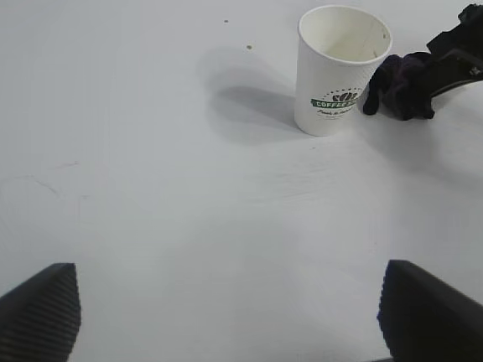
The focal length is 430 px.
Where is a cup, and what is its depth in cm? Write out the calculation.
Pixel: (345, 42)
Opposite edges: (298, 69), (373, 72)
Size in pixels = sqrt((373 - 298)^2 + (72 - 69)^2) = 75 px
Actual size ≈ 7.1 cm
Distance = focal length * actual size / size in pixels = 430 * 7.1 / 75 = 40.7 cm
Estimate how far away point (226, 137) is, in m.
0.471
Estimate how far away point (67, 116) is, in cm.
47.2
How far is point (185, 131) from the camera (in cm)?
47.2
